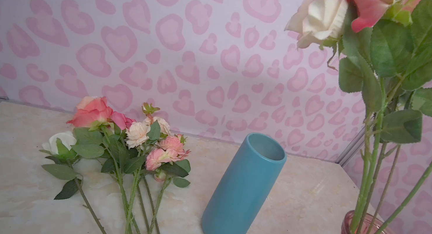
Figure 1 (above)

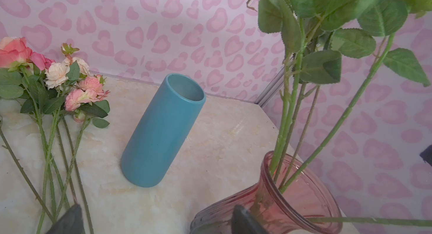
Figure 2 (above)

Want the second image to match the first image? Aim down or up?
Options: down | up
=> up
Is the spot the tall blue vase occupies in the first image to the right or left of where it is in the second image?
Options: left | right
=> right
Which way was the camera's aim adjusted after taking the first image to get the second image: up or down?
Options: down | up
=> down
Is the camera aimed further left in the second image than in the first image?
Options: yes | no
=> no
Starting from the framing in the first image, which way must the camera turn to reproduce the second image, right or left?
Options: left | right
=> right
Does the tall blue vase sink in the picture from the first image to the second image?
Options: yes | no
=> no
